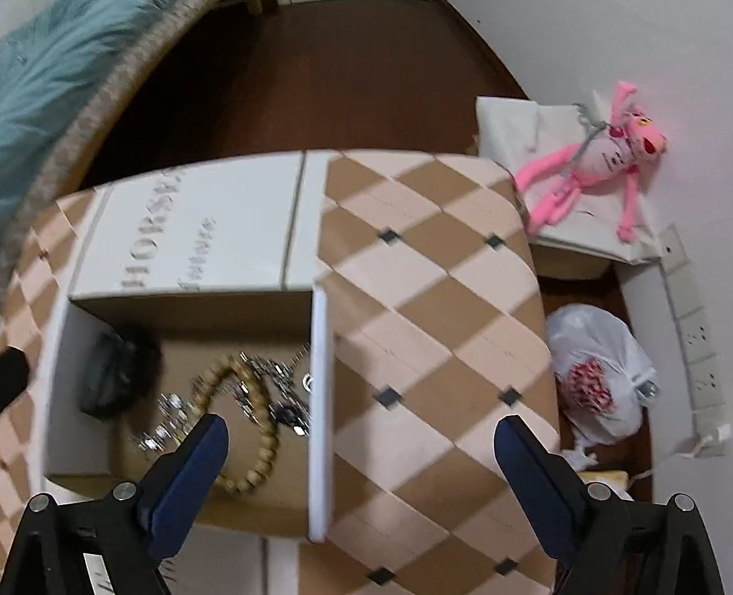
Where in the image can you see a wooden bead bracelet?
[262,465]

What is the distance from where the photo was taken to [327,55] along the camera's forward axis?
1164 millimetres

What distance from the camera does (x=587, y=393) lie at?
1.543ft

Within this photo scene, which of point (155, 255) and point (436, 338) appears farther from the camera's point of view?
point (155, 255)

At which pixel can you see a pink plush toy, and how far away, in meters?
(598, 166), 0.539 meters

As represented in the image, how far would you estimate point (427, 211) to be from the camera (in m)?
0.270

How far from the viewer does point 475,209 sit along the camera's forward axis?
0.272 meters

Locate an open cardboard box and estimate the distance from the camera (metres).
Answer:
(320, 418), 0.140 metres

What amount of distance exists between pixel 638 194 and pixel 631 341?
0.982 feet

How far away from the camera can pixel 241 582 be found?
0.516 ft

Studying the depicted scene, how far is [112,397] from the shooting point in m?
0.165

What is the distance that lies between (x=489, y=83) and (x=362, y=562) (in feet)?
4.764

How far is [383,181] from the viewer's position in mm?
283

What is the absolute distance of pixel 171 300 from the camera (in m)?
0.173

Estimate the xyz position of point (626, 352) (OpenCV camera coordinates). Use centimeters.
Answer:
(48.4, 9.2, 50.1)

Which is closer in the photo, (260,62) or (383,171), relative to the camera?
(383,171)

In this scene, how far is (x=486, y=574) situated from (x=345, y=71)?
1.404 metres

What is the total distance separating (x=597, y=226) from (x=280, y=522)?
2.340ft

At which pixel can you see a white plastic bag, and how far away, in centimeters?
(598, 379), 46.6 centimeters

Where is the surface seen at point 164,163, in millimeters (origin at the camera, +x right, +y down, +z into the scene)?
(-643, -447, 919)

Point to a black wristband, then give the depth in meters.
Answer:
(108, 373), 0.165 meters
